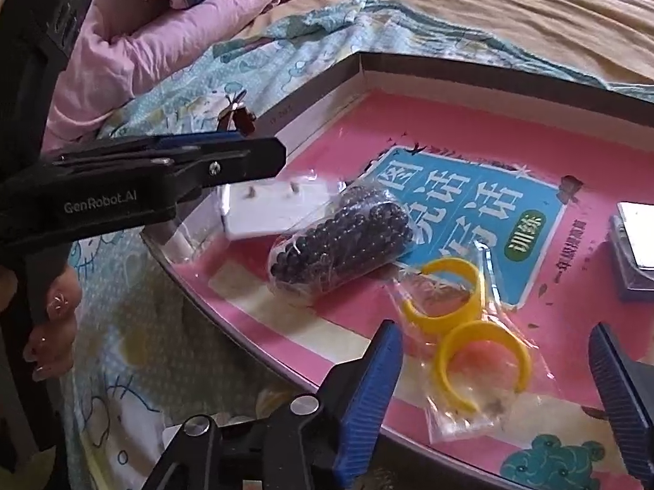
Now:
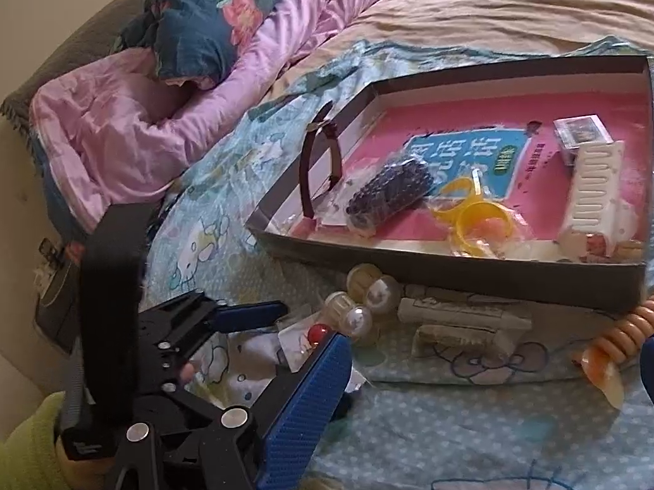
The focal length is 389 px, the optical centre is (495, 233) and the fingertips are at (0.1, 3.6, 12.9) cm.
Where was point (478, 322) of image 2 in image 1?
out of view
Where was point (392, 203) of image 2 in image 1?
[343, 268]
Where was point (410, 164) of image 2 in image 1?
[382, 210]
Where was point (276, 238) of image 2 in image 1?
[169, 269]
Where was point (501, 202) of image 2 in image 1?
[511, 312]
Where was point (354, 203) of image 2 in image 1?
[284, 263]
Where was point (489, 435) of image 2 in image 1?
out of view
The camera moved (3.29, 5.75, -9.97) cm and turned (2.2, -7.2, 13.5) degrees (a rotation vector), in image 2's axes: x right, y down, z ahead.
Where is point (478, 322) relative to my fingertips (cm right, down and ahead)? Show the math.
Match in image 1: out of view, so can't triangulate
Depth: about 18.8 cm
Right of the camera = (x - centre x) * depth / focal length = (478 - 495) * 18.8 / 389 = -0.8 cm
Down from the camera = (y - centre y) * depth / focal length = (322 - 233) * 18.8 / 389 = 4.3 cm
From the fingertips = (right, down, depth) - fingertips = (-0.8, 4.3, 18.8) - (0.1, 3.6, 12.9) = (-0.9, 0.7, 5.9) cm
Would closing now pinch that exact spot? no
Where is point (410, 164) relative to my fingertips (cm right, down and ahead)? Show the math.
Match in image 1: (382, 210)
Lens distortion: small
Without the rotation = (382, 210) rotated by (-2.2, 7.2, -13.5) degrees = (433, 246)
Shift in y = 246 - 164 = 82 px
Pixels from centre = 246 - 233 = 13 px
Depth = (focal length * move down - pixels from centre * move ahead) / shift = (389 * 5.75 - 13 * (-9.97)) / 82 = (2236.75 - (-129.61)) / 82 = 2366.36 / 82 = 28.9 cm
Right of the camera: about -6.5 cm
Down from the camera: about -5.2 cm
From the fingertips = (right, down, depth) - fingertips = (-6.5, -5.2, 28.9) - (0.1, 3.6, 12.9) = (-6.6, -8.8, 16.0) cm
Would closing now pinch that exact spot? no
